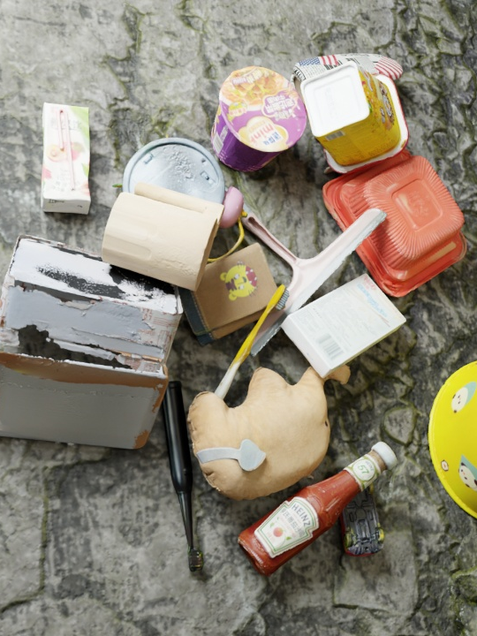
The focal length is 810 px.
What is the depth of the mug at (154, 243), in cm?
88.4
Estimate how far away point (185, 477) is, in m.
0.900
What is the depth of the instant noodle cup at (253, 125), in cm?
102.1
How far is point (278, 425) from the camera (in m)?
0.905
